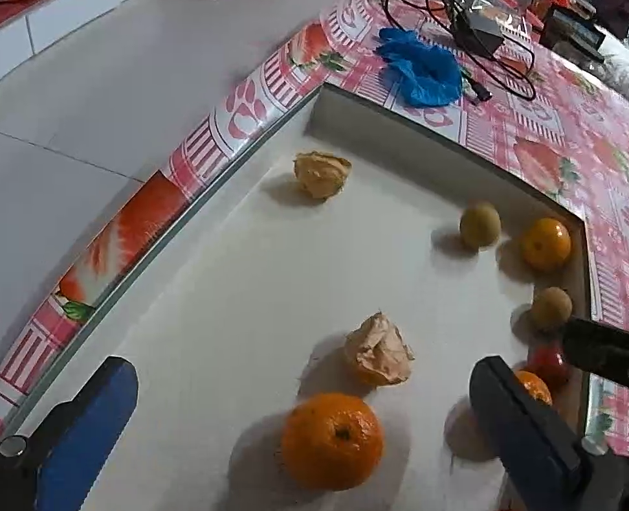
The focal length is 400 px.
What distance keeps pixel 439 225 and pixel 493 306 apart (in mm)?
60

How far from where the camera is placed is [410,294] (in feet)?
0.67

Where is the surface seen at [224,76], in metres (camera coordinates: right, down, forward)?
(-0.308, -0.616, 1.246)

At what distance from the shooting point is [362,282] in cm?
20.3

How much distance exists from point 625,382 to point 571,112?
45.9 cm

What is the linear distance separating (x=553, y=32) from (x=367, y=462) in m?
1.12

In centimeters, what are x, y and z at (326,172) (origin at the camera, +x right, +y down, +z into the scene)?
(0.7, -4.5, 21.6)

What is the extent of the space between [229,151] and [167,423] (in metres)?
0.15

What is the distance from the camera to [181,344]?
164 millimetres

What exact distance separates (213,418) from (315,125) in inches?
7.72

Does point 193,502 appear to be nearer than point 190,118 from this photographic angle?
Yes

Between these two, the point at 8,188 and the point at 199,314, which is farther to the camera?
the point at 8,188

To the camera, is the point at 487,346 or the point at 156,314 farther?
the point at 487,346

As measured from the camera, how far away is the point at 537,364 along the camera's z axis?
177 mm

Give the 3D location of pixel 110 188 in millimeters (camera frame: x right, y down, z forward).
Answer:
(-504, -165, 886)

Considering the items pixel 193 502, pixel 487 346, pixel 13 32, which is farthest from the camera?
pixel 13 32

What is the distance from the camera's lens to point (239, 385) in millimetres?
159

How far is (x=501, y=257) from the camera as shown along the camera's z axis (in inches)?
9.17

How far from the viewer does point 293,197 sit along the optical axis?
8.96 inches

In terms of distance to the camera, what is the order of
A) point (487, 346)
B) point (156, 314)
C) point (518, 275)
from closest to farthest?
point (156, 314), point (487, 346), point (518, 275)

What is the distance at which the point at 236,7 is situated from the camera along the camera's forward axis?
1646 millimetres

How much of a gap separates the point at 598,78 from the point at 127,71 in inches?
57.21

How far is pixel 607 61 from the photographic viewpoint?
5.047 ft
